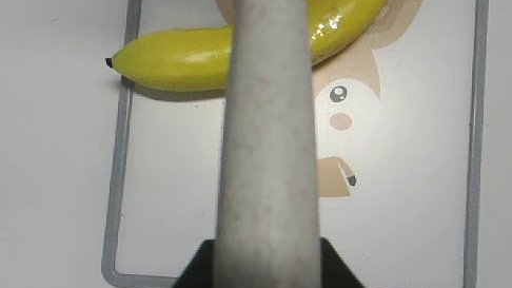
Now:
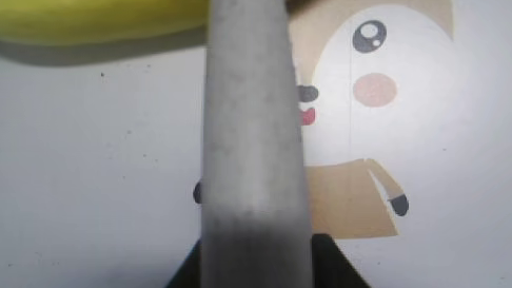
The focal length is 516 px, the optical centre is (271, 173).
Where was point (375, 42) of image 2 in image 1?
[341, 97]
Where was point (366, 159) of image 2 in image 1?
[336, 157]
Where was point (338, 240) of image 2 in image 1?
[321, 197]
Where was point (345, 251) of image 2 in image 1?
[324, 203]
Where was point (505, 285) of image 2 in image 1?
[402, 220]
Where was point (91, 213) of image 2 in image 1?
[186, 181]
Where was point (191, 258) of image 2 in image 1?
on the gripper
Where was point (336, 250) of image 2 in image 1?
on the gripper
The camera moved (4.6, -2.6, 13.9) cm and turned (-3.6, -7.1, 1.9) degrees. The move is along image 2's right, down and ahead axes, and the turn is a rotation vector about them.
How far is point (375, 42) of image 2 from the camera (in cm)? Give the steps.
Same point in image 1: (341, 97)
Lens distortion: small
Without the rotation = (341, 97) rotated by (3.6, 7.1, -1.9) degrees = (406, 58)
Parallax in x = 406 - 375 = 31 px
Pixels from centre = 406 - 271 = 135 px
Depth = (focal length · move right - pixels from centre · move ahead) / parallax = (516 · 4.6 - 135 · 13.9) / 31 = (2373.6 - 1876.5) / 31 = 497.1 / 31 = 16.0 cm
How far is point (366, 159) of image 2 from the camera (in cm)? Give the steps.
Same point in image 1: (336, 157)
Lens distortion: small
Without the rotation = (336, 157) rotated by (3.6, 7.1, -1.9) degrees = (402, 120)
Parallax in y = 120 - 159 = -39 px
Pixels from centre = 120 - 173 = -53 px
Depth = (focal length · move down - pixels from centre · move ahead) / parallax = (516 · (-2.6) - (-53) · 13.9) / (-39) = (-1341.6 - (-736.7)) / (-39) = -604.9 / (-39) = 15.5 cm
